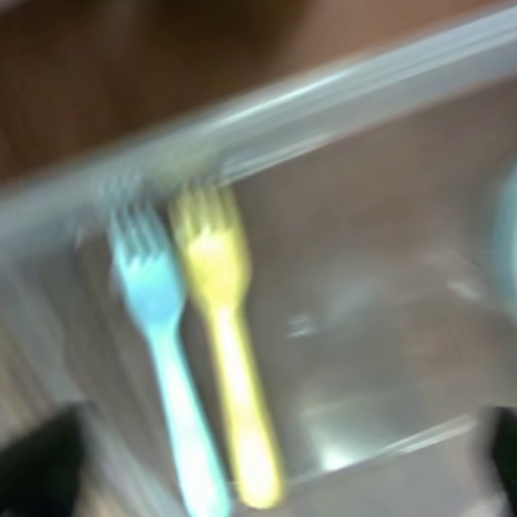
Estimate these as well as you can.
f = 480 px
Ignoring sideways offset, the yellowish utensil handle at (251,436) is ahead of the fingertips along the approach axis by 9.7cm.
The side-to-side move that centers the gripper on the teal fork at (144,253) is 7.0cm to the left.
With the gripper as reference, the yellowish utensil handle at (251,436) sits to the left.
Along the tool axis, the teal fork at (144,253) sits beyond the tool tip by 11.8cm.
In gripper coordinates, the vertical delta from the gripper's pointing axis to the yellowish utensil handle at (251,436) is 10.3cm down.
